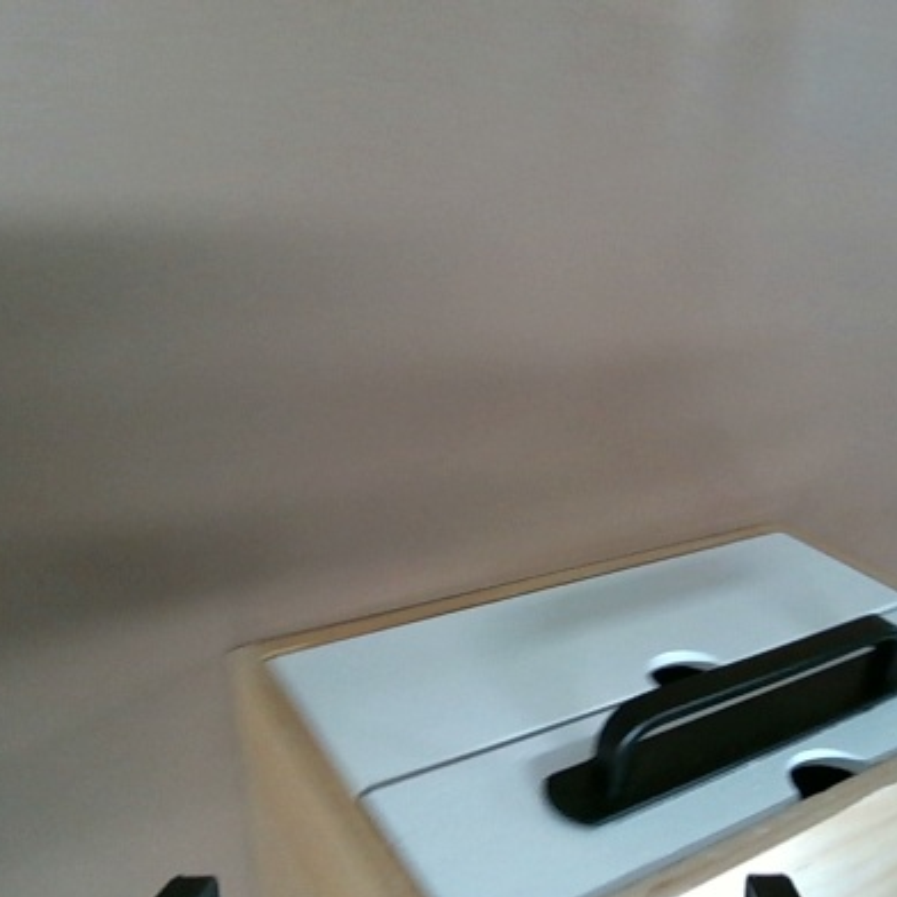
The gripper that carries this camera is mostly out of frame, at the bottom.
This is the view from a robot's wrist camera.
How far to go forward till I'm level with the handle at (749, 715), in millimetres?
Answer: 179 mm
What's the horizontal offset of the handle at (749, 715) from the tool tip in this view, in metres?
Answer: Right 0.091 m
